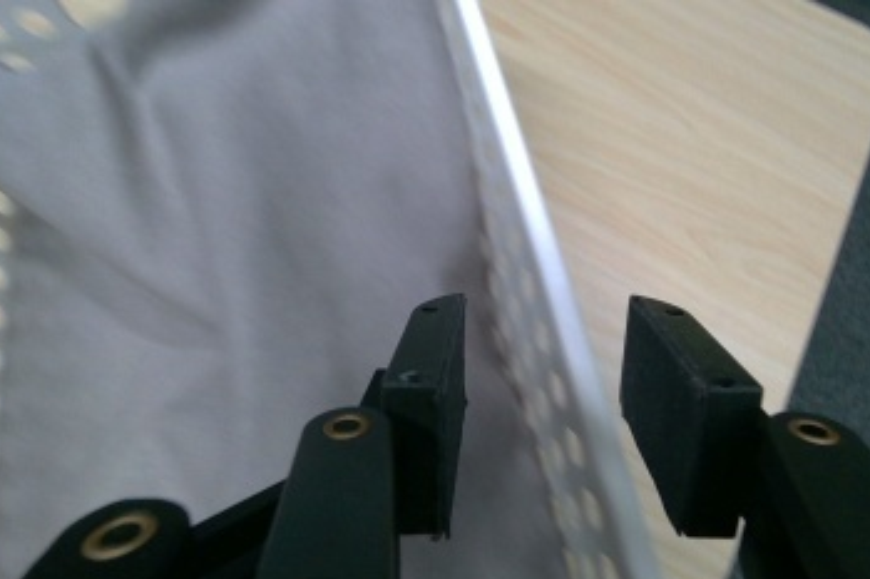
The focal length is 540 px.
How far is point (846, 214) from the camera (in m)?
0.228
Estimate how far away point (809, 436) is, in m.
0.068
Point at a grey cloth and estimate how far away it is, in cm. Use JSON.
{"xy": [227, 152], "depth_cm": 21.1}
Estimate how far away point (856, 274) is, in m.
0.980
